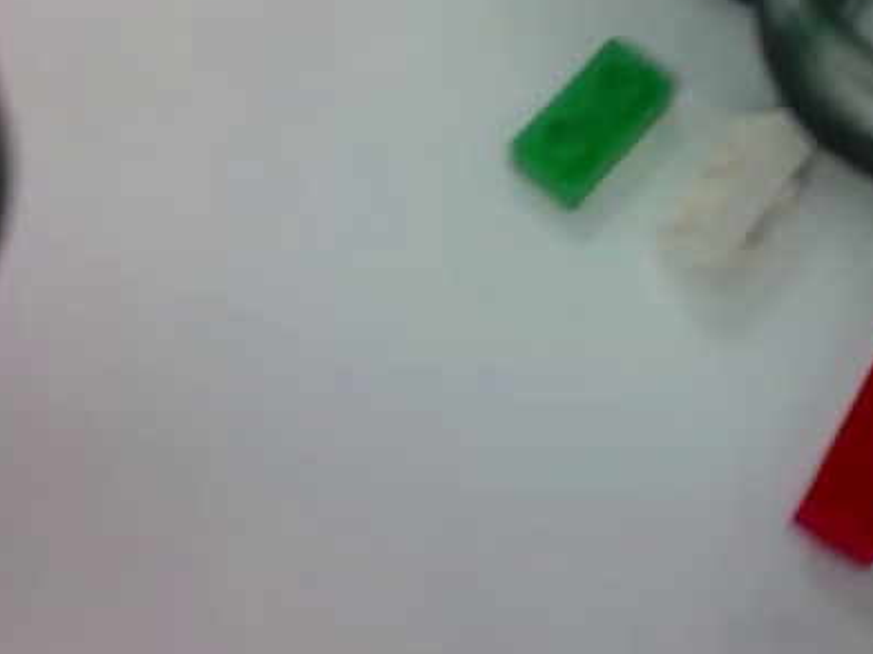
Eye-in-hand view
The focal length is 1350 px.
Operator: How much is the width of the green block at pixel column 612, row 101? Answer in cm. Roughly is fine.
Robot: 2 cm.
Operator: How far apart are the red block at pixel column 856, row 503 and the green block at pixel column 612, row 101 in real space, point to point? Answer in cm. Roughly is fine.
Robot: 9 cm.
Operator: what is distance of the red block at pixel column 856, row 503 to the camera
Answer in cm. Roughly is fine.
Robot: 24 cm.
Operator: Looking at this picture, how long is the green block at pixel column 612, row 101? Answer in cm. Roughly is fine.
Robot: 3 cm.
